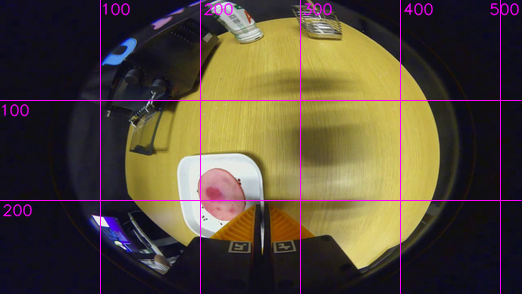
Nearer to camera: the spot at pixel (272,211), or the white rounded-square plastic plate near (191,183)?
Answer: spot at pixel (272,211)
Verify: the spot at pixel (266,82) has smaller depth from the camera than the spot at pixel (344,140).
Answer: no
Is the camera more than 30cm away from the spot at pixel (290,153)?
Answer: no
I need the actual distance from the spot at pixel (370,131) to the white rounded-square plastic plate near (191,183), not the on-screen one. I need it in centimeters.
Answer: 26.7
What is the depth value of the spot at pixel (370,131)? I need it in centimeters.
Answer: 11.5
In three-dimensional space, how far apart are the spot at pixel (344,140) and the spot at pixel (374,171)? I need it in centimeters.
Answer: 5.5
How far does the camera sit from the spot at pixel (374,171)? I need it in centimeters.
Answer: 11.1
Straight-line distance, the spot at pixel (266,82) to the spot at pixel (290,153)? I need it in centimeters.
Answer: 11.8
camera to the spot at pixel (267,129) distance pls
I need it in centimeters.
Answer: 15.9
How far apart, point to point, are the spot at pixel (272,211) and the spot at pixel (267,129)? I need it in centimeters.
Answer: 10.7
